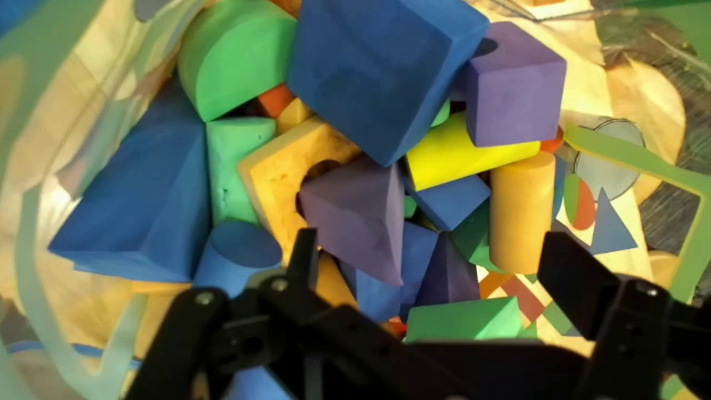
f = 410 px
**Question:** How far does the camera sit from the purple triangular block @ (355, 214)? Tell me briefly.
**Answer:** Looks like 186 millimeters.

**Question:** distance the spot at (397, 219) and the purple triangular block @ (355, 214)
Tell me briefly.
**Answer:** 28 millimeters

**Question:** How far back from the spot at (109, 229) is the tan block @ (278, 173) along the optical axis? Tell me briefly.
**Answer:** by 39 millimeters

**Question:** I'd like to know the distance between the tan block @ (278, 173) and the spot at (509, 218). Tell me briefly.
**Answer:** roughly 150 millimeters

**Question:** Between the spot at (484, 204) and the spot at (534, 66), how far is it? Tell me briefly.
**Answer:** About 135 millimeters.

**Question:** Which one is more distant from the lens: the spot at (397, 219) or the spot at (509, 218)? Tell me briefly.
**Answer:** I think the spot at (509, 218).

